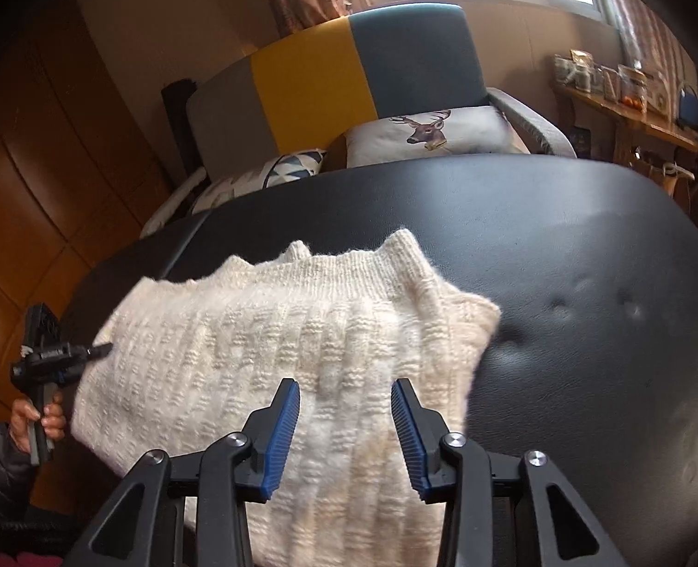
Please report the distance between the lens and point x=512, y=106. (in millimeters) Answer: 566
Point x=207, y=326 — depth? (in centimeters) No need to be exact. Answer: 21
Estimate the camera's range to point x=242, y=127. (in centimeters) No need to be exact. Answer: 90
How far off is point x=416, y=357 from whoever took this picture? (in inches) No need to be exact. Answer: 6
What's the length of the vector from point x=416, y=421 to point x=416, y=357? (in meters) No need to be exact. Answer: 0.06
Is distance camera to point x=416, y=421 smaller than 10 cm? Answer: Yes.
